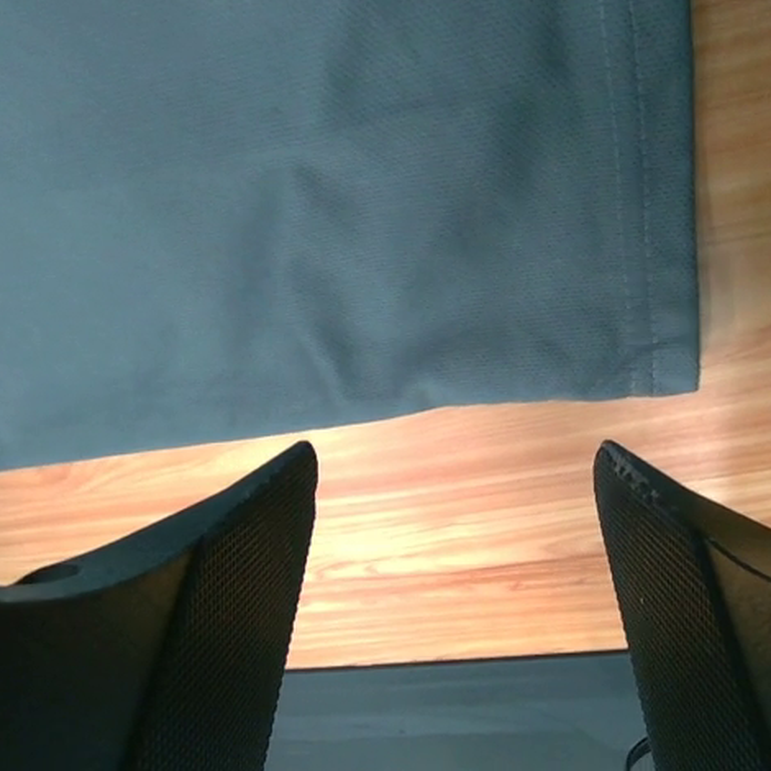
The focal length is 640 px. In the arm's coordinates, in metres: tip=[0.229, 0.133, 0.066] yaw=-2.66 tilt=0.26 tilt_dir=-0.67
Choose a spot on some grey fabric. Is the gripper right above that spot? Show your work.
Grey fabric: at (248, 209)
Where the gripper would land: (477, 342)
Gap right in the picture ≈ -0.061 m
Gap up in the picture ≈ 0.040 m
Picture right, in the arm's axes = (cos(yaw), sin(yaw)) = (cos(-2.66), sin(-2.66)) = (-0.886, -0.463)
Picture up, in the arm's axes = (-sin(yaw), cos(yaw)) = (0.463, -0.886)
Move = gap right × picture right + gap up × picture up = -0.061 × (-0.886, -0.463) + 0.040 × (0.463, -0.886) = (0.073, -0.007) m
New position = tip + move = (0.229, 0.133) + (0.073, -0.007) = (0.302, 0.126) m
Distance to move = √(0.073² + (-0.007)²) = 0.073 m
Lined up (within 0.02 m)? 0.073 ≥ 0.02, so no
